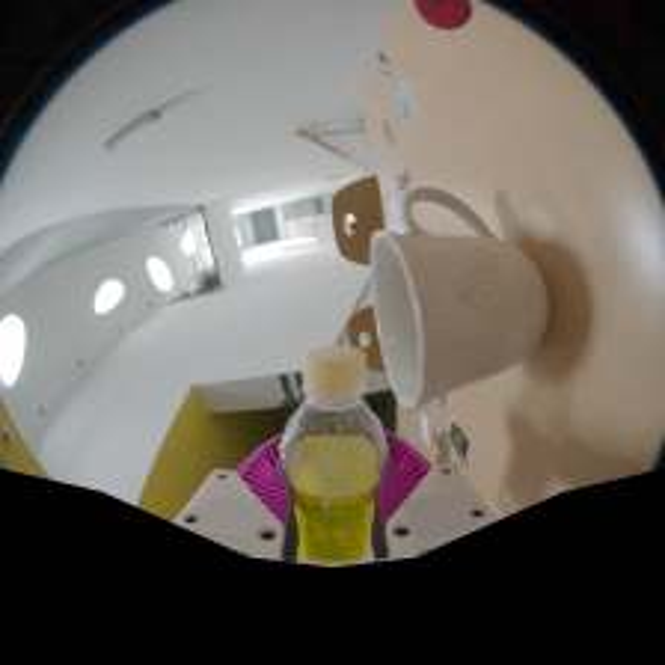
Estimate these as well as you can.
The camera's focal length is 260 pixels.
Q1. What's the depth to the spot at (396,179)?
A1. About 1.2 ft

Q2. What's the depth to the spot at (339,313)?
A2. About 15.1 ft

Q3. What's the depth to the spot at (197,399)?
A3. About 11.7 ft

Q4. What's the depth to the spot at (236,357)?
A4. About 12.9 ft

Q5. What's the depth to the spot at (259,227)?
A5. About 27.9 ft

